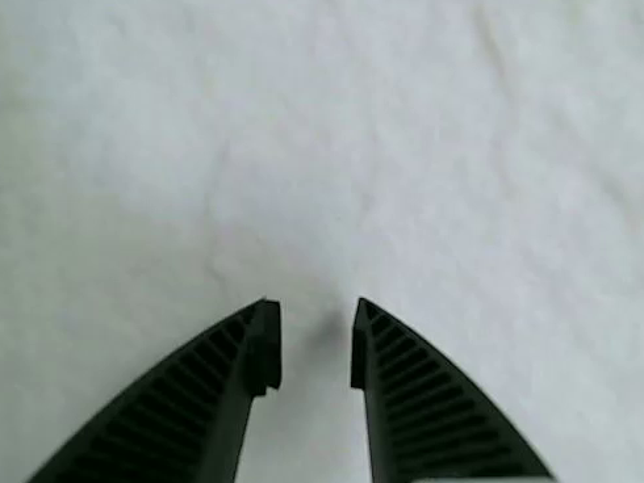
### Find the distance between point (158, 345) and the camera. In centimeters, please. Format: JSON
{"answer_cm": 13.9}

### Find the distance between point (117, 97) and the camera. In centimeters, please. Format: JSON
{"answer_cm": 13.7}

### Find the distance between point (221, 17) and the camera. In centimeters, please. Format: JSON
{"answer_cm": 13.5}

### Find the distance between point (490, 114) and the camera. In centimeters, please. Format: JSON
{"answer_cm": 13.3}

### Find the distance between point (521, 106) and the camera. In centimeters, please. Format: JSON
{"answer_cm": 13.3}

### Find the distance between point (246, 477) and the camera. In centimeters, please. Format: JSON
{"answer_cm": 14.0}

